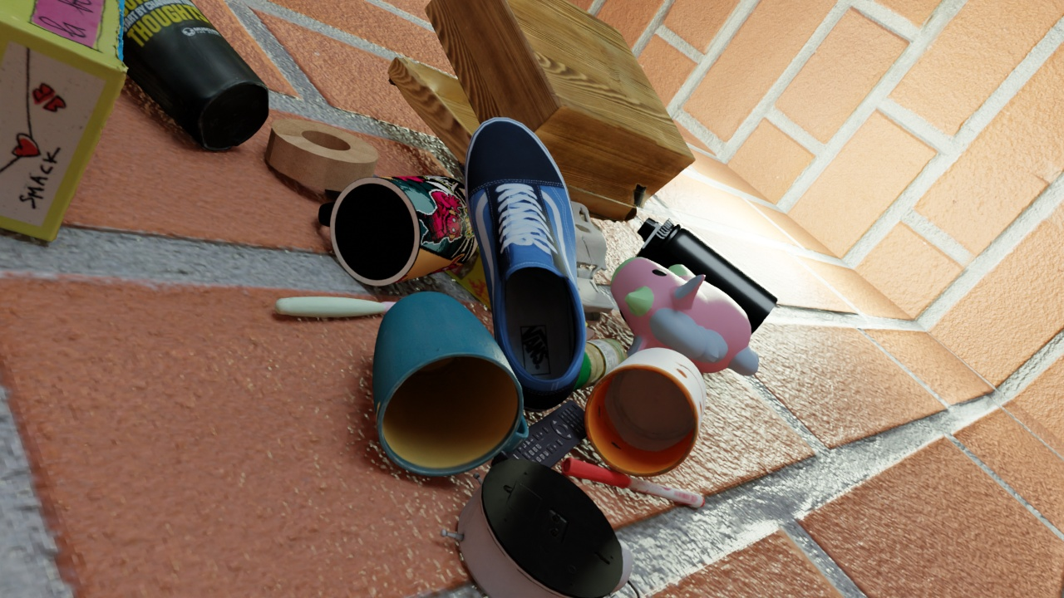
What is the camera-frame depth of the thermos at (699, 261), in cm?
101.6
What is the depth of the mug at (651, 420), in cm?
59.3
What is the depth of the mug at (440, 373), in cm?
47.8
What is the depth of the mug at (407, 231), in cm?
62.1
